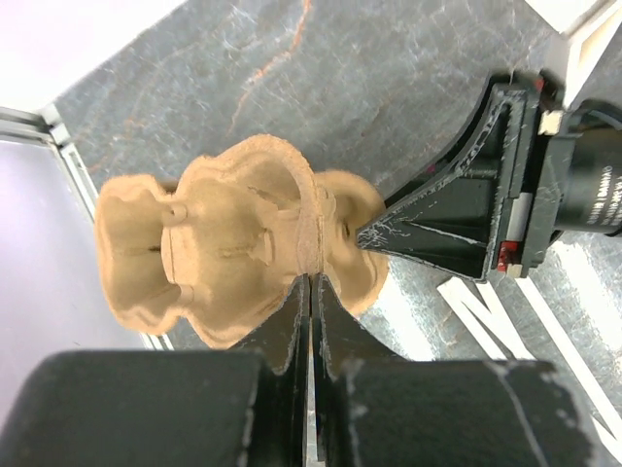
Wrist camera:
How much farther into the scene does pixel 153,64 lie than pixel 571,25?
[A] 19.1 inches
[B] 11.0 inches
[B] 11.0 inches
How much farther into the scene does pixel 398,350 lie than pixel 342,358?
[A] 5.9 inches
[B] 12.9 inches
[B] 12.9 inches
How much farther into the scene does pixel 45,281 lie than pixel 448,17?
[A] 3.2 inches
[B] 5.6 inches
[A] 3.2 inches
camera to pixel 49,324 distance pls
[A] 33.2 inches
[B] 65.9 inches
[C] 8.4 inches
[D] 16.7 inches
[D] 16.7 inches
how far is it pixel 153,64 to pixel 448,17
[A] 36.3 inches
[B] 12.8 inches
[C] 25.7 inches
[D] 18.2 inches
[B] 12.8 inches
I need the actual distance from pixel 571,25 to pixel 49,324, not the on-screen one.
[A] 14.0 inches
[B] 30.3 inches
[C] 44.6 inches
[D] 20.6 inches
[D] 20.6 inches
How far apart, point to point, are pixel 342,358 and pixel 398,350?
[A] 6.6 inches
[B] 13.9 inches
[B] 13.9 inches
